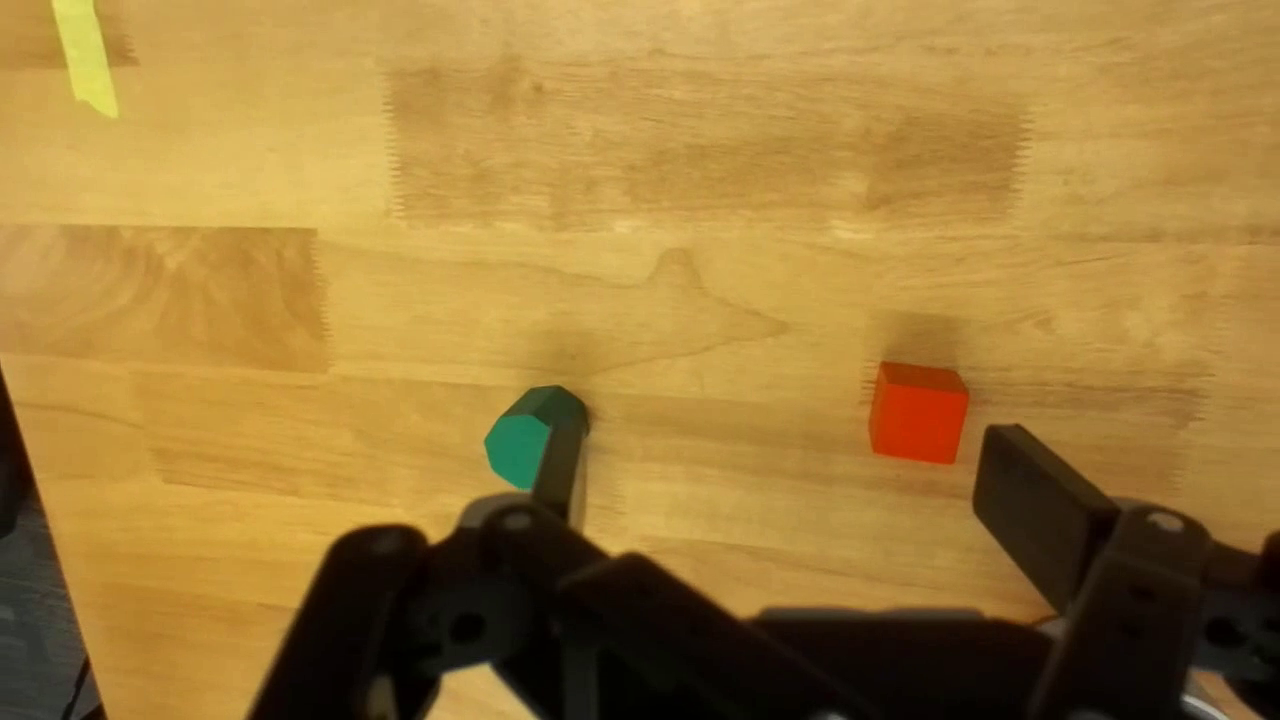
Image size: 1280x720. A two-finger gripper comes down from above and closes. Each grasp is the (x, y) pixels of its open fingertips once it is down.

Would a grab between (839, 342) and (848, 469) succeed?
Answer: No

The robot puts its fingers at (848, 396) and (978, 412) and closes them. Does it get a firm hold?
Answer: Yes

